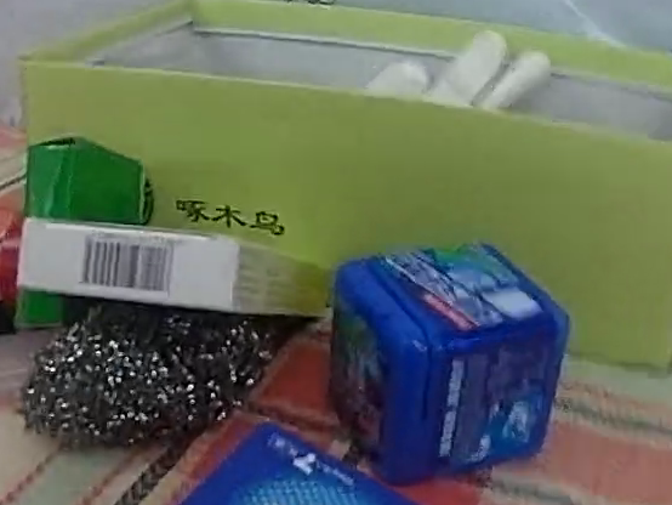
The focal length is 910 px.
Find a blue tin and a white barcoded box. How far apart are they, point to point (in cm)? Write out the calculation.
Blue tin: at (446, 359), depth: about 24.6 cm
White barcoded box: at (161, 268), depth: about 24.0 cm
Gap in the image plane: about 8.1 cm
Depth gap = 24.6 - 24.0 = 0.6 cm
Total distance = sqrt(gap in the image plane^2 + depth gap^2) = sqrt(8.1^2 + 0.6^2) = 8.1 cm
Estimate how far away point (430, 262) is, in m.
0.279
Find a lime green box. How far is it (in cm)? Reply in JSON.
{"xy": [440, 171], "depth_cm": 31.2}
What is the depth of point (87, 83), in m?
0.342
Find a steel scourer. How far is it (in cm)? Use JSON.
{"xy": [137, 378], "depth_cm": 26.4}
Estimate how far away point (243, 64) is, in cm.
48.1
